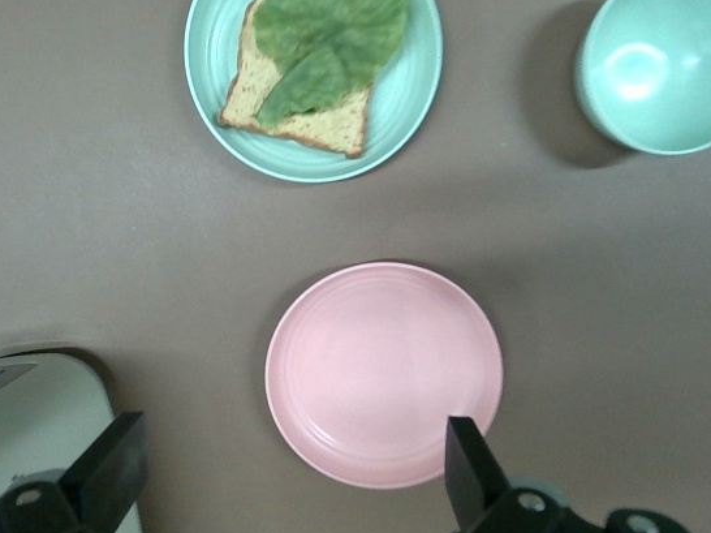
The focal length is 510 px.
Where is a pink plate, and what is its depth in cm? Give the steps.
Location: (384, 372)
Endpoints: (297, 454), (467, 294)
Size in pixels = √((467 - 297)² + (454 - 294)²) = 233 px
Physical size ≈ 20.3 cm
Distance = focal length × physical size / size in pixels = 510 × 20.3 / 233 = 44.4 cm
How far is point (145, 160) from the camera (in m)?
0.424
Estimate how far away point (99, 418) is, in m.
0.415
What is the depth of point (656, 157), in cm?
42.2
